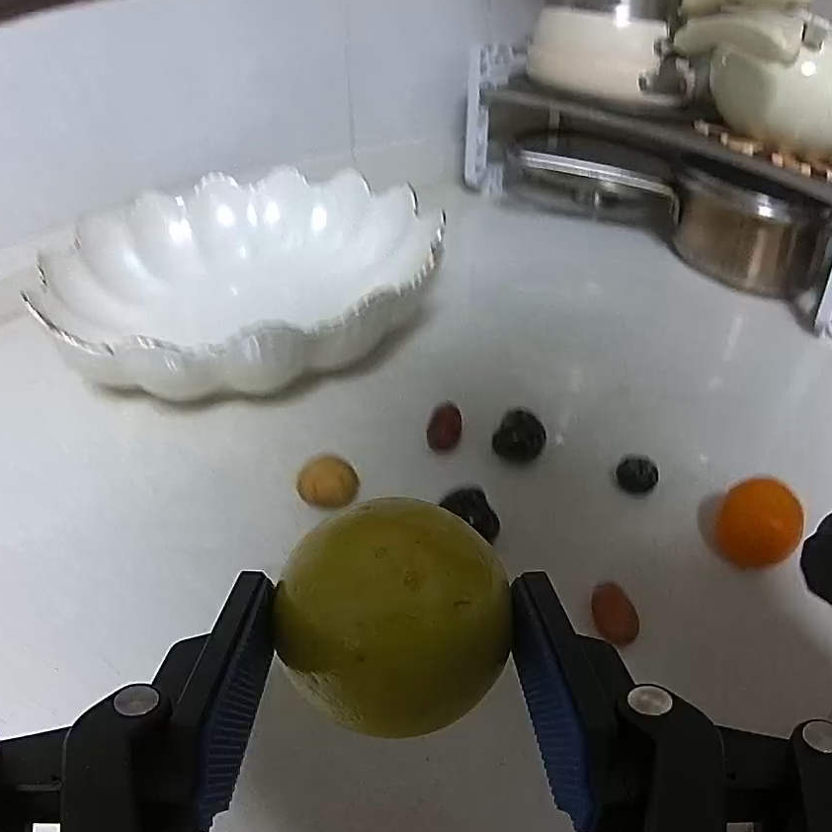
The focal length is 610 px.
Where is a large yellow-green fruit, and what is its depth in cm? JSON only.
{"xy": [394, 617], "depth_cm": 9.4}
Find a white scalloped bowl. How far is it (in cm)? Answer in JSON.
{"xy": [241, 279], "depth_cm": 45.6}
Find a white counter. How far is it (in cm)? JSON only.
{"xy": [4, 550], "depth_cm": 26.1}
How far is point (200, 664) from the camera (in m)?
0.083
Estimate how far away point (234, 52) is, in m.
0.449
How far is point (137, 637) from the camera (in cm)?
23.0
